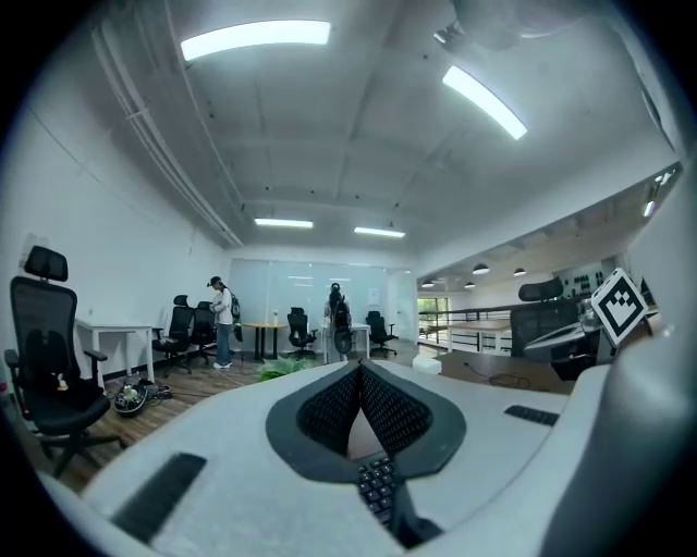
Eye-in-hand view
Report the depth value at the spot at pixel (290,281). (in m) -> Its depth is about 3.99 metres.
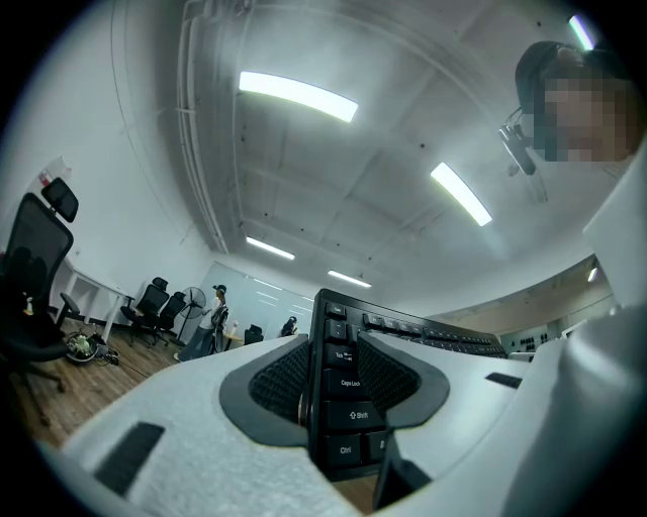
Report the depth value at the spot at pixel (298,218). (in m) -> Its depth is about 3.66 metres.
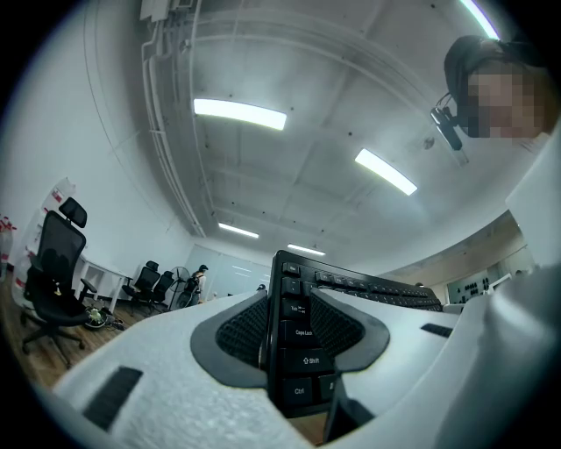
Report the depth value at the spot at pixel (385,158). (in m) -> Its depth is about 2.01 metres.
